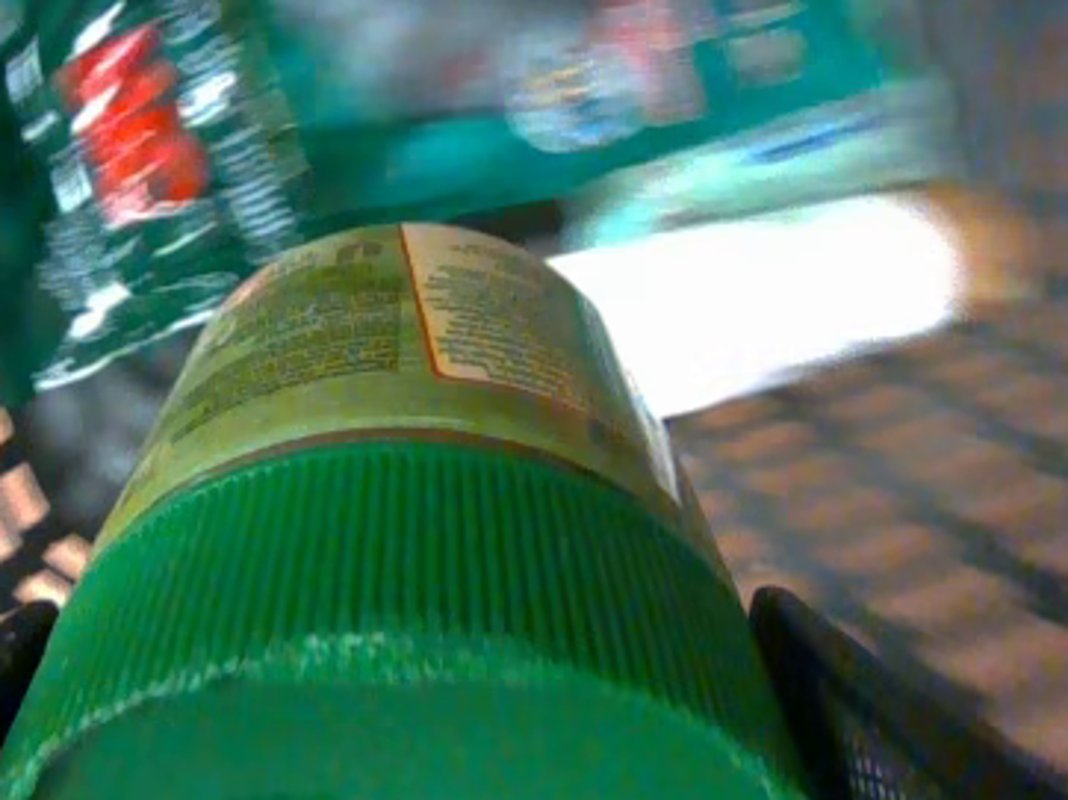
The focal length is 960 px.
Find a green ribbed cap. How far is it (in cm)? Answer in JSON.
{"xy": [399, 642], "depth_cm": 6.1}
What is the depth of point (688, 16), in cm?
28.5
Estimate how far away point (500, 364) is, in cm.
8.6
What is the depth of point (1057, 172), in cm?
29.5
